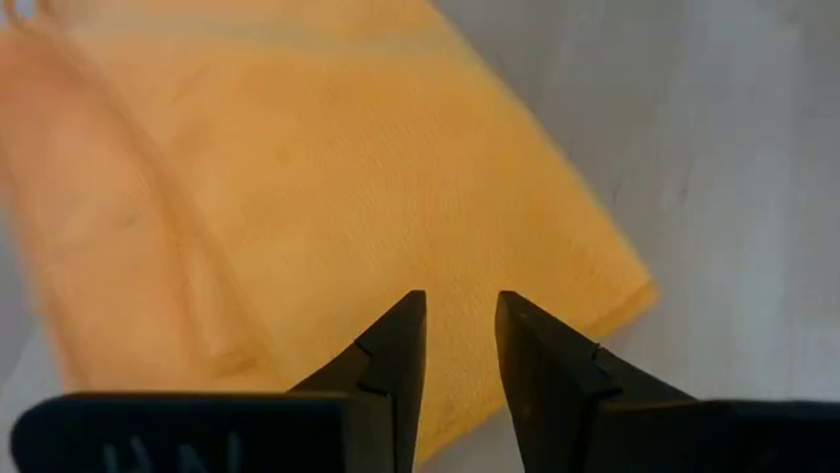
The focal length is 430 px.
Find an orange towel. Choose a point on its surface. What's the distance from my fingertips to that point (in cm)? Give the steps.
Where the fingertips would meet: at (462, 315), depth ≈ 11.0 cm
Orange towel: at (281, 163), depth ≈ 15.0 cm
Forward = object depth - fingertip depth = 15.0 - 11.0 = 4.0 cm
Right of the fingertips ≈ -6.0 cm
Down from the fingertips ≈ -4.6 cm
Distance = √(forward² + right² + down²) = √(4.0² + (-6.0)² + (-4.6)²) = 8.6 cm
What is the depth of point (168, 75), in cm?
16.0
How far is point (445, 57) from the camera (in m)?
0.163
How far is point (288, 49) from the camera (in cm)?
16.4
